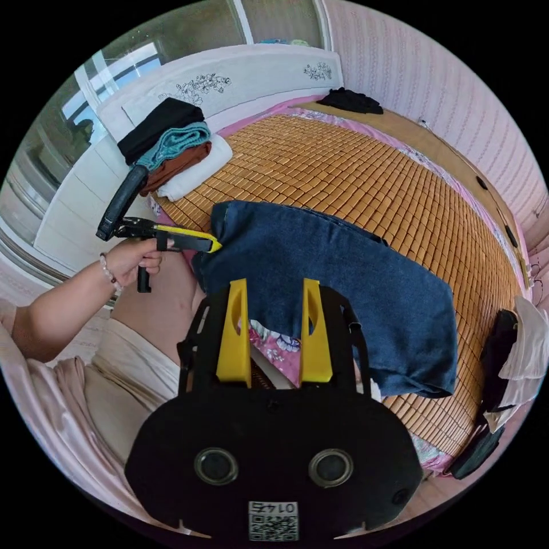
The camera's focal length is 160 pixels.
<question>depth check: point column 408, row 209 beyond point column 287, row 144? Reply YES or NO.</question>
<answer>NO.</answer>
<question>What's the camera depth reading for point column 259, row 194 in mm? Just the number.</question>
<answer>484</answer>
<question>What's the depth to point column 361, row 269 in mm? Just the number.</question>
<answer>296</answer>
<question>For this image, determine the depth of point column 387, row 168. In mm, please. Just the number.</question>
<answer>463</answer>
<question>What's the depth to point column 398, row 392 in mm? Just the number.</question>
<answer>230</answer>
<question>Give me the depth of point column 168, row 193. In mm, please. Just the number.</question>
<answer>513</answer>
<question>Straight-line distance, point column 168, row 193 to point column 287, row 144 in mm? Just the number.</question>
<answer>566</answer>
